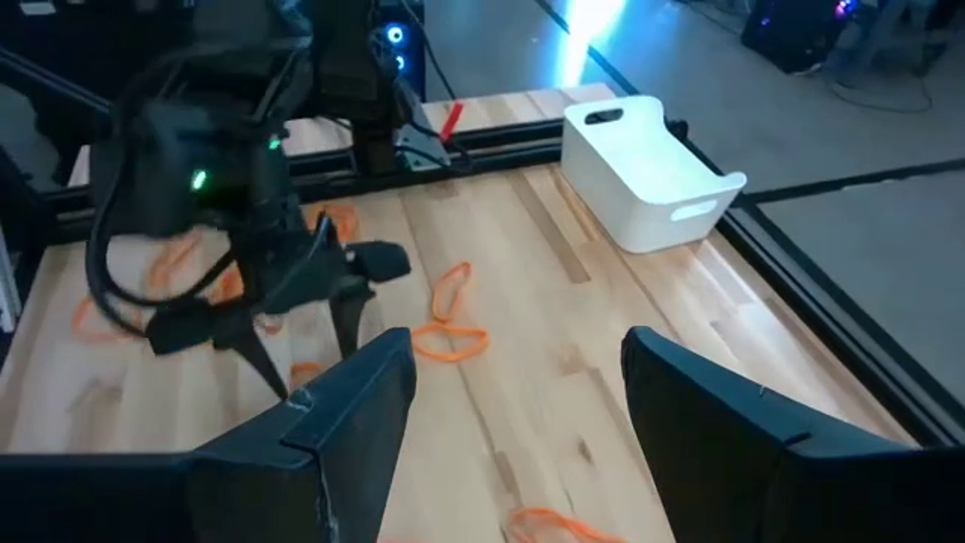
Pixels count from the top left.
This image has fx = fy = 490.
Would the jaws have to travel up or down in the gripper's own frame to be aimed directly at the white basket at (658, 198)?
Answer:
Down
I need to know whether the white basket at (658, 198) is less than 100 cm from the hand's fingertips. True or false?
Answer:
True
